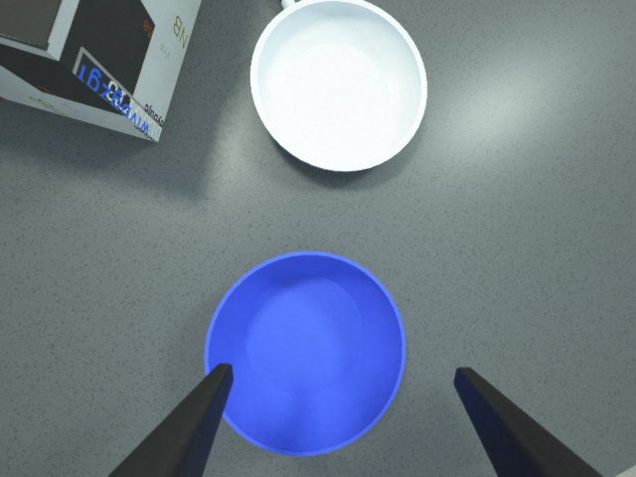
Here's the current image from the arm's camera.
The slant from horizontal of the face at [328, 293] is 0 deg.
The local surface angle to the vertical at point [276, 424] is 22 deg.
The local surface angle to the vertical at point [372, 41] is 58 deg.
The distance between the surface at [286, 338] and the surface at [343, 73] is 0.205 metres.
